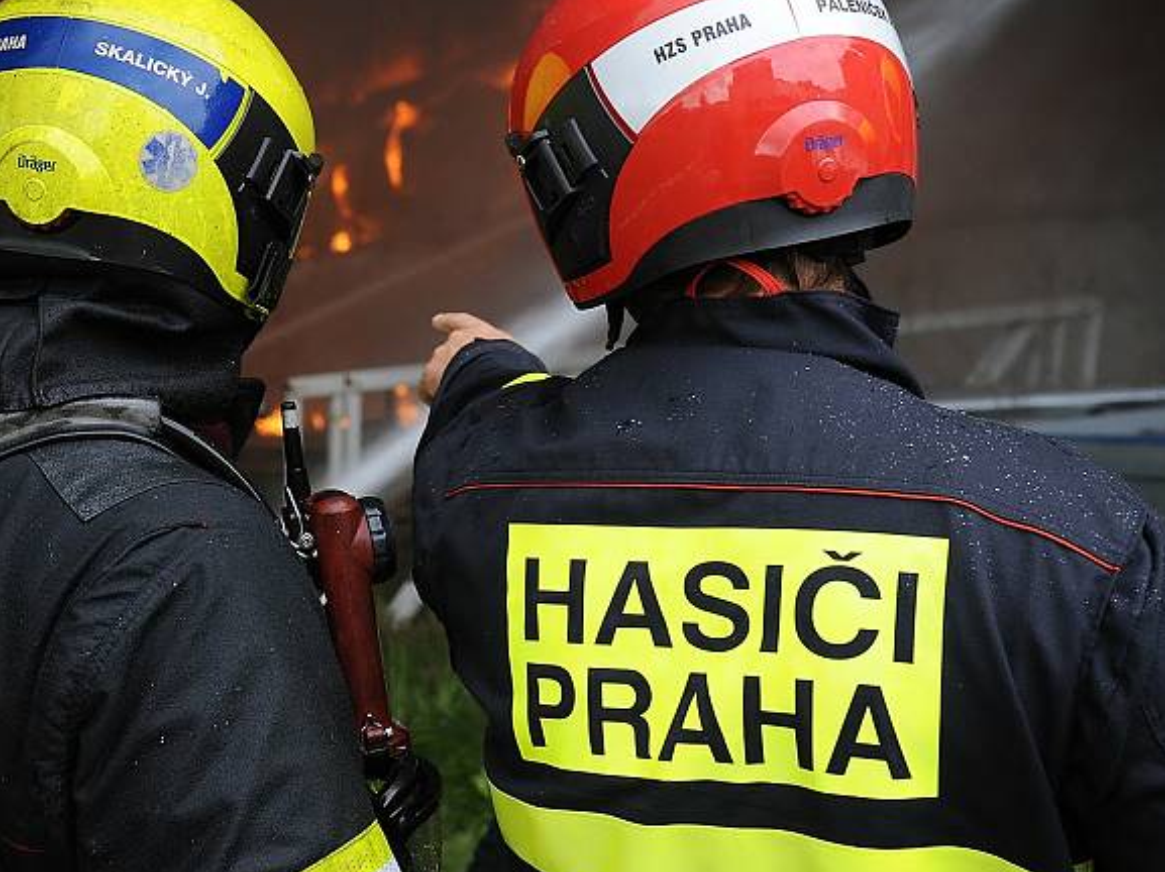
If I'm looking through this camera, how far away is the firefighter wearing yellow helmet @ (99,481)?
1.108 m.

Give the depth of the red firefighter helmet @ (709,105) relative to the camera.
1.216 m.

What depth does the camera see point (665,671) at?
1.106 m.

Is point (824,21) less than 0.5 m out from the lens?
No.

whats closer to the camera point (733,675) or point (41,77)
Point (733,675).

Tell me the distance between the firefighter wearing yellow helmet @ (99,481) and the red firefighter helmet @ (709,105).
0.518 m.

